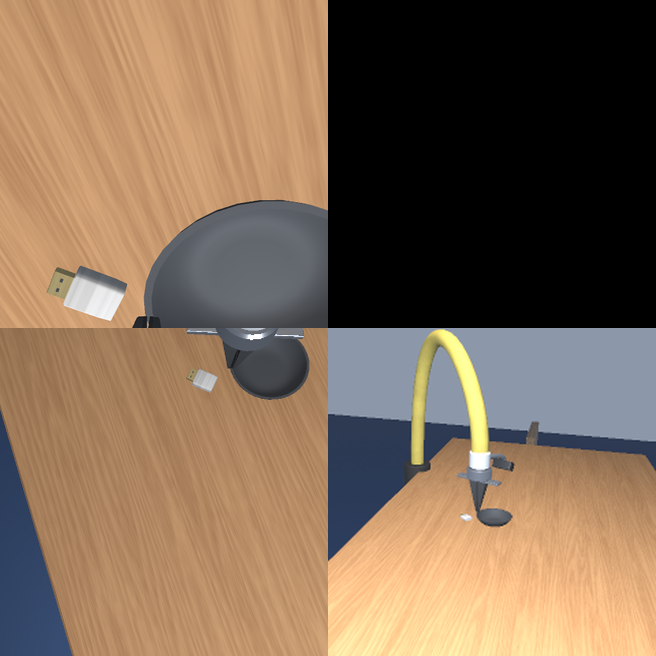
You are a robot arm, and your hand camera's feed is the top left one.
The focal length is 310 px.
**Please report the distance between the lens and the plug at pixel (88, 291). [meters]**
0.139 meters

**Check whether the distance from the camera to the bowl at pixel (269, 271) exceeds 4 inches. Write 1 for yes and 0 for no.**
1

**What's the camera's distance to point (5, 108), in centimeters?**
11.7 centimeters

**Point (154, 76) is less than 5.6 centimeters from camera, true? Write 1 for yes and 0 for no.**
0

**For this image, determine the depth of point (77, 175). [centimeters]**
12.6 centimeters

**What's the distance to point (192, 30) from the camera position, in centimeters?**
10.2 centimeters

